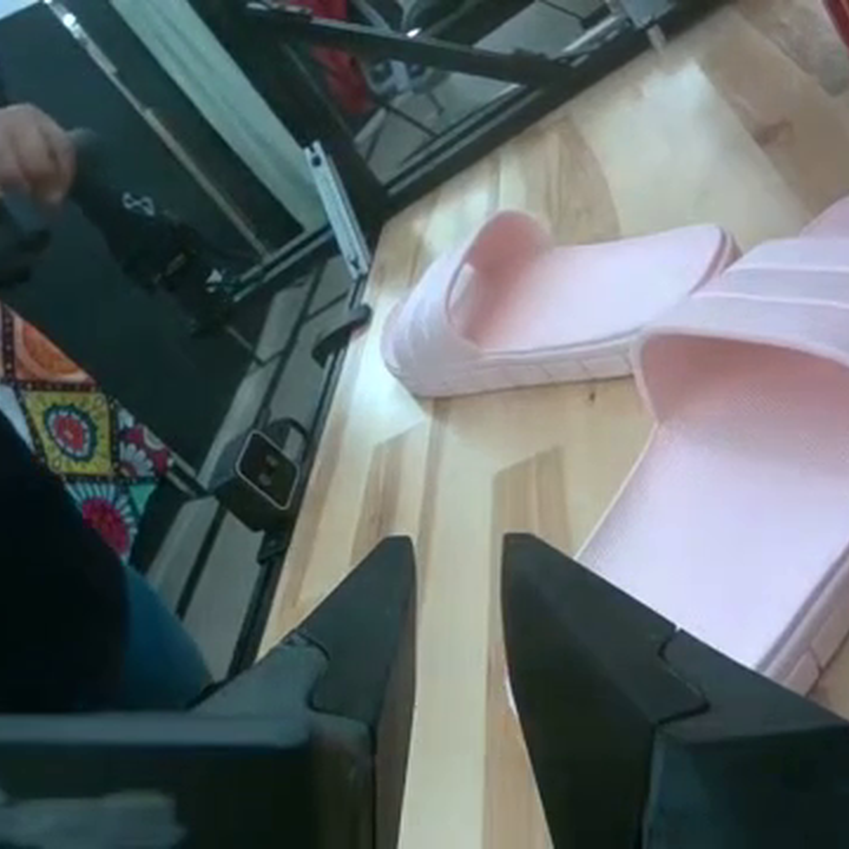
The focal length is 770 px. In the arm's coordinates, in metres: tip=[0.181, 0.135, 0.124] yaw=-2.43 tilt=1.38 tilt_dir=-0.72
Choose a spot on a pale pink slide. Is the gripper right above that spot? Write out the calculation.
Pale pink slide: at (826, 482)
Going straight down, the gripper lands: below the image
Error right in the image ≈ 0.063 m
Error up in the image ≈ 0.102 m
Image right, in the arm's axes = (cos(yaw), sin(yaw)) = (cos(-2.43), sin(-2.43)) = (-0.757, -0.653)
Image up, in the arm's axes = (-sin(yaw), cos(yaw)) = (0.653, -0.757)
Move = error right × image right + error up × image up = 0.063 × (-0.757, -0.653) + 0.102 × (0.653, -0.757) = (0.019, -0.118) m
Goal = tip + move = (0.181, 0.135) + (0.019, -0.118) = (0.200, 0.017) m
Distance to move = √(0.019² + (-0.118)²) = 0.120 m
Lined up (within 0.02 m)? 0.120 ≥ 0.02, so no
